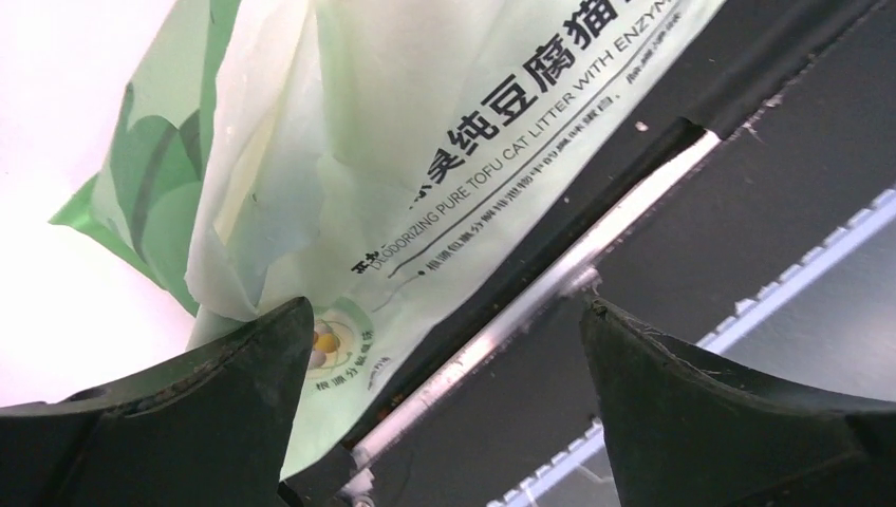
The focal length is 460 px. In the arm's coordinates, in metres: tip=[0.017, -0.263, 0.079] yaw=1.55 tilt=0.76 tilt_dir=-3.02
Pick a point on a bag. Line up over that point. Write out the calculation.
Bag: pixel (350, 124)
Where the gripper would land: (451, 300)
Gap right in the picture ~ -0.019 m
Gap up in the picture ~ 0.056 m
Picture right, in the arm's axes = (cos(yaw), sin(yaw)) = (cos(1.55), sin(1.55)) = (0.021, 1.000)
Picture up, in the arm's axes = (-sin(yaw), cos(yaw)) = (-1.000, 0.021)
Move = gap right * picture right + gap up * picture up = -0.019 * (0.021, 1.000) + 0.056 * (-1.000, 0.021) = (-0.056, -0.018) m
New position = tip + move = (0.017, -0.263) + (-0.056, -0.018) = (-0.039, -0.281) m
Distance to move = sqrt((-0.056)**2 + (-0.018)**2) = 0.059 m
Lined up to begin with (within 0.02 m)? 0.059 >= 0.02, so no
